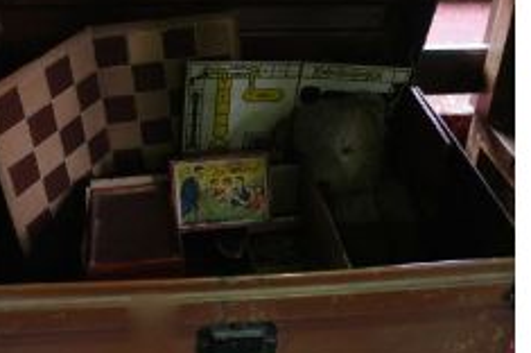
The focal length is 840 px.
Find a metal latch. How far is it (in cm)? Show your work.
Pixel: (238, 342)
Edges: (197, 345), (276, 338)
Apparent span = √((276 - 197)² + (345 - 338)²) = 79 px
Physical span ≈ 10.4 cm
Depth = focal length · physical span / apparent span = 840 · 10.4 / 79 = 110.6 cm
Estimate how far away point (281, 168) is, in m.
1.453
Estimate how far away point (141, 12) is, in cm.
138.9
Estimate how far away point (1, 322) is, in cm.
107.0
